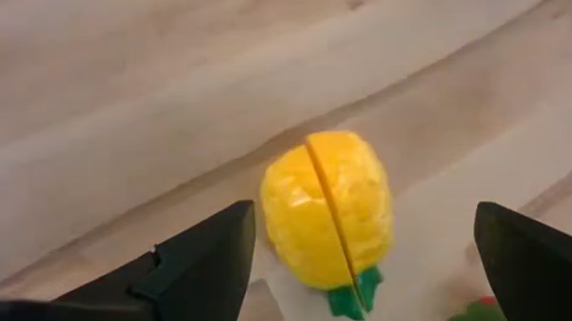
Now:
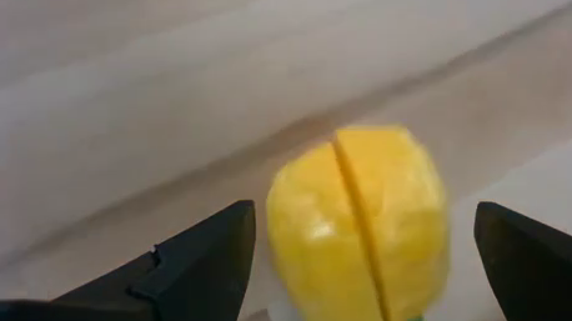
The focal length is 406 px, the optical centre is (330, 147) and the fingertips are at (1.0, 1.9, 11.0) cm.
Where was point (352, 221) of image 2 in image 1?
[320, 191]
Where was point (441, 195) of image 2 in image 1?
[381, 172]
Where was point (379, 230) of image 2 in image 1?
[337, 195]
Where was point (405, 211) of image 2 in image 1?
[354, 182]
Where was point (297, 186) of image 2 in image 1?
[281, 173]
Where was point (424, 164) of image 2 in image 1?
[367, 152]
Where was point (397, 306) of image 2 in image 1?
[356, 251]
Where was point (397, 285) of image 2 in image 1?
[353, 234]
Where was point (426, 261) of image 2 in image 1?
[372, 217]
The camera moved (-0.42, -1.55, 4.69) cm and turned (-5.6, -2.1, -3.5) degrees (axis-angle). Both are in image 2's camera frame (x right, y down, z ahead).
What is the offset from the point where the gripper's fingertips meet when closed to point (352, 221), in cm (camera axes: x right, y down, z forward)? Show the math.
Same point in image 1: (320, 191)
Lens distortion: small
Corrected for the turn = (320, 191) rotated by (5.6, 2.1, 3.5) degrees = (333, 151)
Parallax in y = 151 - 221 = -70 px
Pixels from centre = 151 - 147 = 4 px
Depth = (focal length × move down - pixels from centre × move ahead) / parallax = (406 × (-1.55) - 4 × 4.69) / (-70) = (-629.3 - 18.76) / (-70) = -648.06 / (-70) = 9.3 cm
Right of the camera = (x - centre x) × depth / focal length = (352 - 330) × 9.3 / 406 = 0.5 cm
Down from the camera = (y - centre y) × depth / focal length = (221 - 147) × 9.3 / 406 = 1.7 cm
Offset = (right, down, depth) - fingertips = (0.5, 1.7, 9.3) - (1.0, 1.9, 11.0) = (-0.5, -0.2, -1.7) cm
Between the fingers? yes
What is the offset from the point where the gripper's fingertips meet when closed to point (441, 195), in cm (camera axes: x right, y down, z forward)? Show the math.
Same point in image 1: (381, 172)
Lens distortion: small
Corrected for the turn = (381, 172) rotated by (5.6, 2.1, 3.5) degrees = (396, 136)
Parallax in y = 136 - 195 = -59 px
Pixels from centre = 136 - 147 = -11 px
Depth = (focal length × move down - pixels from centre × move ahead) / parallax = (406 × (-1.55) - (-11) × 4.69) / (-59) = (-629.3 - (-51.59)) / (-59) = -577.71 / (-59) = 9.8 cm
Right of the camera = (x - centre x) × depth / focal length = (441 - 330) × 9.8 / 406 = 2.7 cm
Down from the camera = (y - centre y) × depth / focal length = (195 - 147) × 9.8 / 406 = 1.2 cm
Offset = (right, down, depth) - fingertips = (2.7, 1.2, 9.8) - (1.0, 1.9, 11.0) = (1.7, -0.7, -1.2) cm
Between the fingers? maybe
